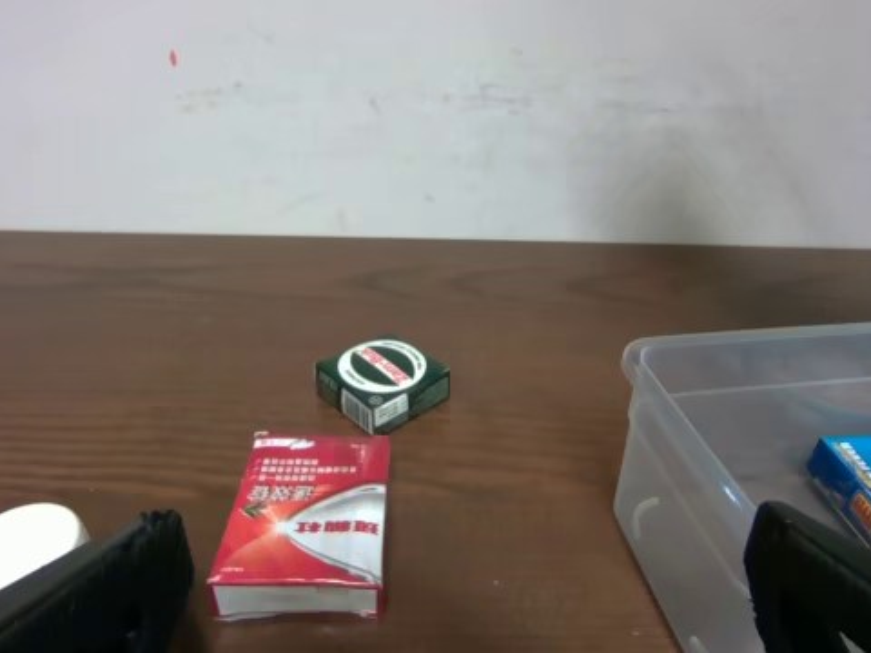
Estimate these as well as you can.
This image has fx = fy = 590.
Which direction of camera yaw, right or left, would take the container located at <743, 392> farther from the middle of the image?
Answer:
Left.
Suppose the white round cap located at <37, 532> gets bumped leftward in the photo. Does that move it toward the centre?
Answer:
No.
